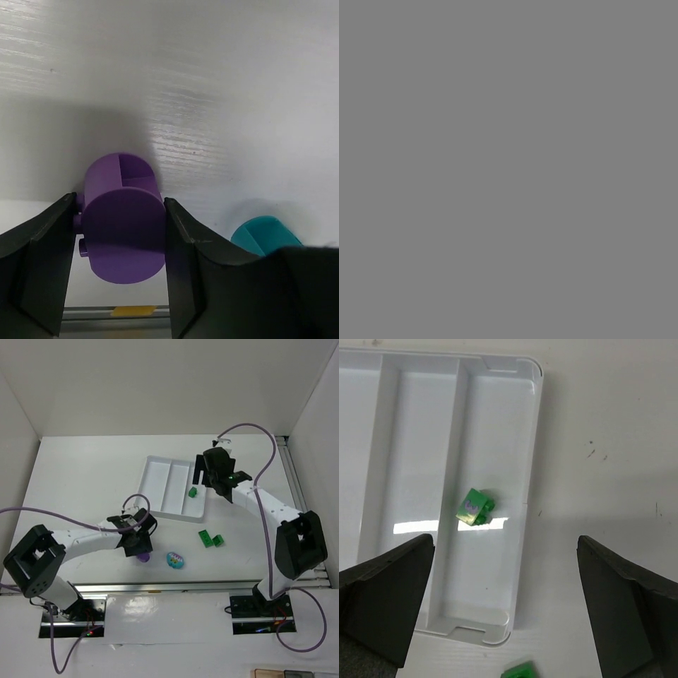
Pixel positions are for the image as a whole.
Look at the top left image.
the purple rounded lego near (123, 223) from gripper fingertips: 3.2cm.
